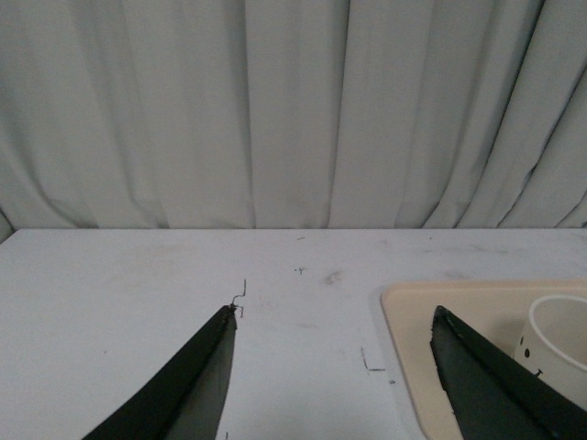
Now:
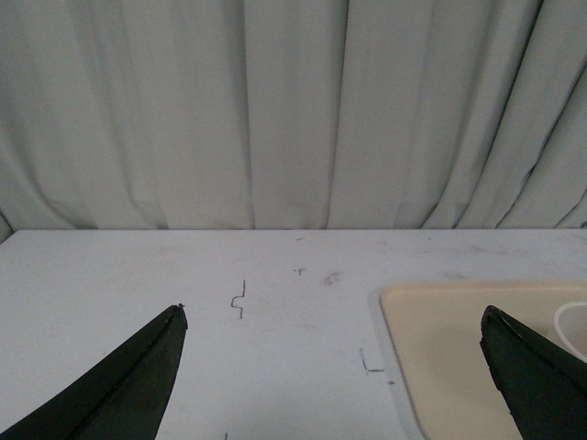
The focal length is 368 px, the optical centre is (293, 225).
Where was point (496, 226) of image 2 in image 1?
[497, 226]
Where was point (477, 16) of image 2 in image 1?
[479, 15]
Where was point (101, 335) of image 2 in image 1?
[102, 333]
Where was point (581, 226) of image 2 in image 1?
[582, 226]
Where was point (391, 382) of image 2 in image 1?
[391, 382]
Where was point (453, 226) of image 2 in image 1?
[454, 226]
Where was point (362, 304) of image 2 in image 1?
[363, 304]
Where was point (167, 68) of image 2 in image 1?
[168, 67]
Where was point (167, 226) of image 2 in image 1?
[168, 225]
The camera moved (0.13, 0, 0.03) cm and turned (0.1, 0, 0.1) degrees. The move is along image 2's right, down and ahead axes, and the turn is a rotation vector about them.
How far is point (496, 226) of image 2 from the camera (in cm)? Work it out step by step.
Same point in image 1: (497, 226)
Lens distortion: small
Without the rotation = (497, 226) rotated by (-0.1, 0, -0.1) degrees = (497, 226)
Shift in x = 497 - 496 = 1 px, too small to triangulate
Depth ≈ 62.0 cm
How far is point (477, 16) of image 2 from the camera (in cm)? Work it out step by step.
Same point in image 1: (479, 15)
Lens distortion: small
Without the rotation = (479, 15) rotated by (-0.1, 0, -0.1) degrees = (478, 16)
Shift in x = 478 - 477 = 1 px, too small to triangulate
Depth ≈ 42.1 cm
